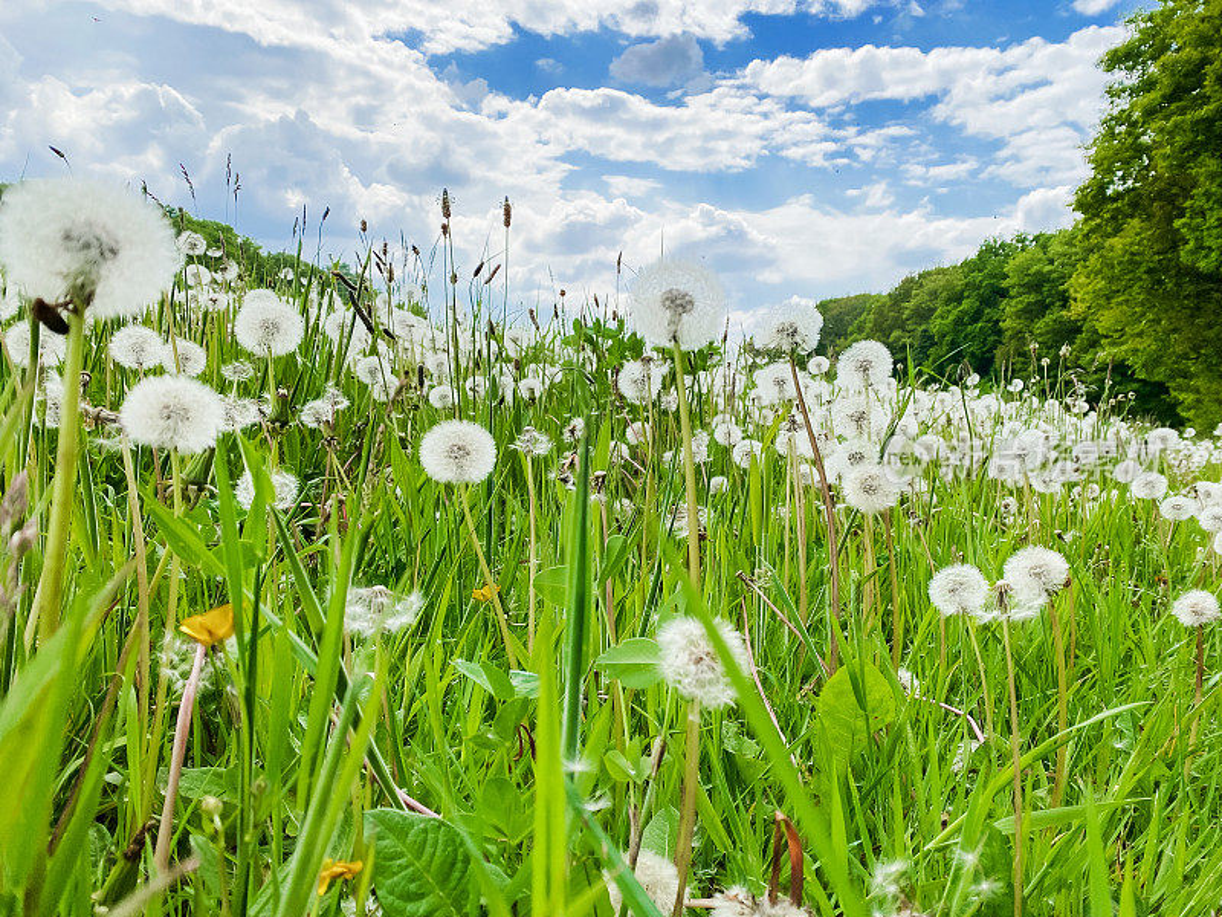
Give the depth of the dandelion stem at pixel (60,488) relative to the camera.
Estimated at 291 millimetres.

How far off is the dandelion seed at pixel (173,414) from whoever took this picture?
Approximately 432 millimetres.

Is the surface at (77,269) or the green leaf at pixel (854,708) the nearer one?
The surface at (77,269) is nearer.

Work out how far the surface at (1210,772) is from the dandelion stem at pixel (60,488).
Estimated: 651 millimetres.

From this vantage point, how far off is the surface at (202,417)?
Close to 437 millimetres.

